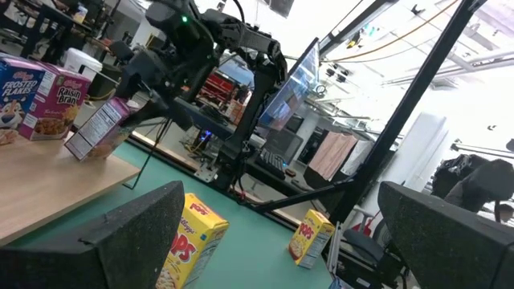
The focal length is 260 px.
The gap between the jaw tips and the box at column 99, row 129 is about 43 centimetres.
